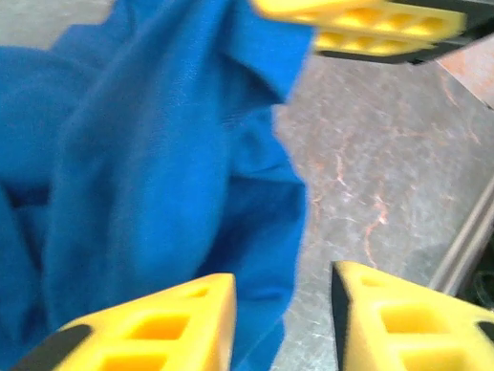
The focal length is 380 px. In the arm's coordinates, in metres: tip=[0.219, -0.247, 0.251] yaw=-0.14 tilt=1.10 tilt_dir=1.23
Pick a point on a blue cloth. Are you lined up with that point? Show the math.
Blue cloth: at (136, 175)
Going straight down, the gripper lands at: (165, 362)
Gap right in the image: about -0.040 m
Gap up in the image: about 0.027 m
Image right, in the arm's axes = (cos(yaw), sin(yaw)) = (cos(-0.14), sin(-0.14)) = (0.990, -0.140)
Image up, in the arm's axes = (-sin(yaw), cos(yaw)) = (0.140, 0.990)
Move = gap right * image right + gap up * image up = -0.040 * (0.990, -0.140) + 0.027 * (0.140, 0.990) = (-0.036, 0.032) m
New position = tip + move = (0.219, -0.247) + (-0.036, 0.032) = (0.183, -0.215) m
Distance to move = sqrt((-0.036)^2 + 0.032^2) = 0.048 m
Lined up (within 0.02 m)? 0.048 >= 0.02, so no
